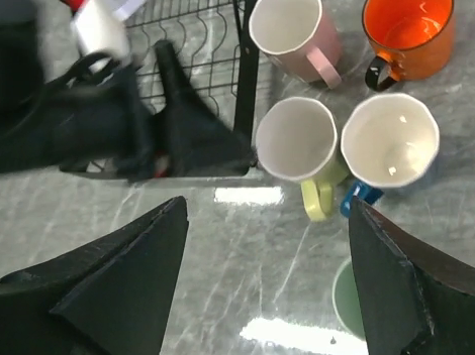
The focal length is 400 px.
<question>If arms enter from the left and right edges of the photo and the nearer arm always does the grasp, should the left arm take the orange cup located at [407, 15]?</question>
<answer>no</answer>
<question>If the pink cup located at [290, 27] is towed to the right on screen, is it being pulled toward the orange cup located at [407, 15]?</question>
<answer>yes</answer>
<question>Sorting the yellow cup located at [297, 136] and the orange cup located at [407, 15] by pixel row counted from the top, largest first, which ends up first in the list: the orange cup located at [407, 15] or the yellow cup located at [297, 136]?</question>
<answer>the yellow cup</answer>
